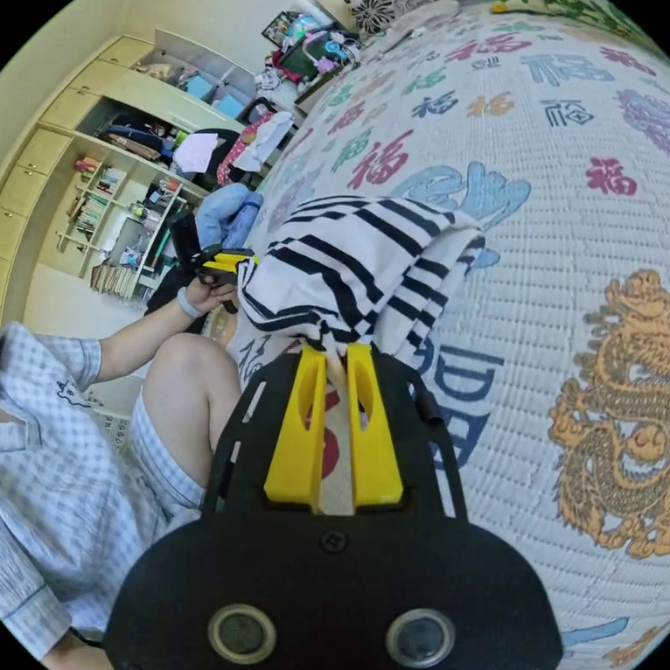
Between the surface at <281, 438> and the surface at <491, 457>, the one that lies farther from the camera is the surface at <491, 457>.
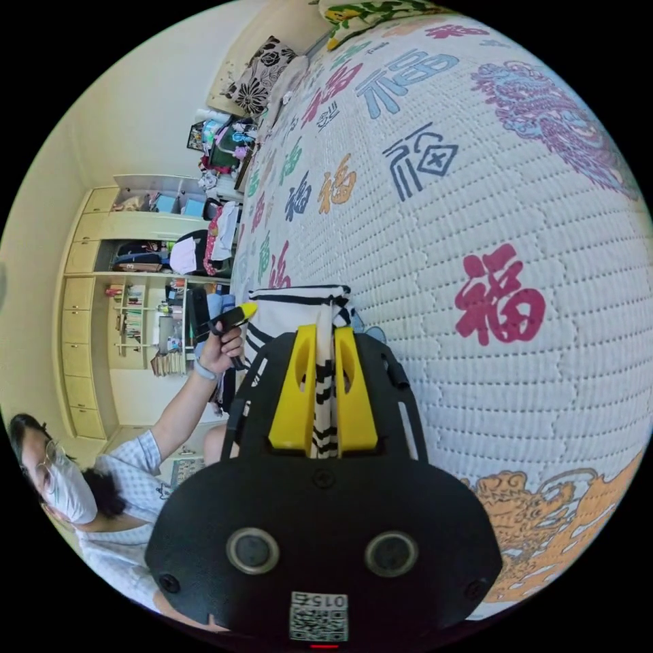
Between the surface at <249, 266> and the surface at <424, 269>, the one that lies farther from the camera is the surface at <249, 266>.
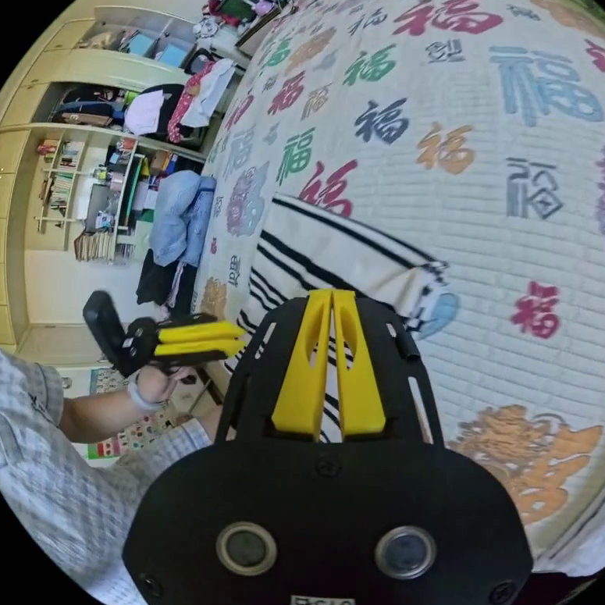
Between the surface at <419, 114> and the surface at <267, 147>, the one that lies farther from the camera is the surface at <267, 147>.
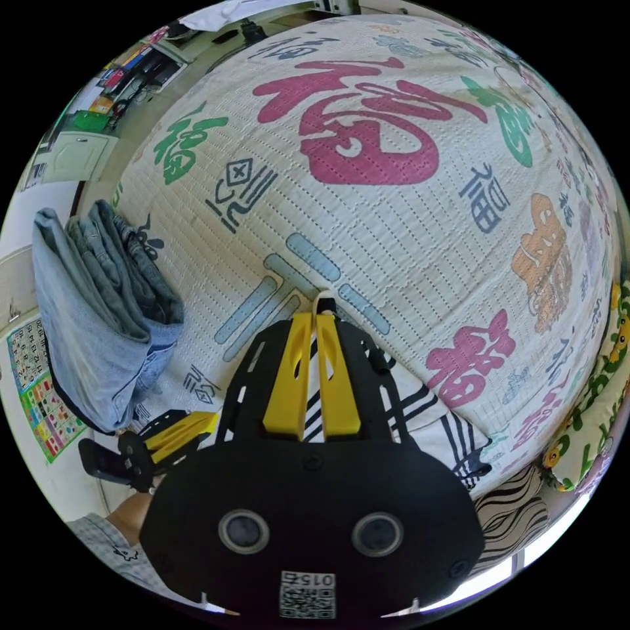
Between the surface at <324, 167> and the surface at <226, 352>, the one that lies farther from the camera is the surface at <226, 352>.
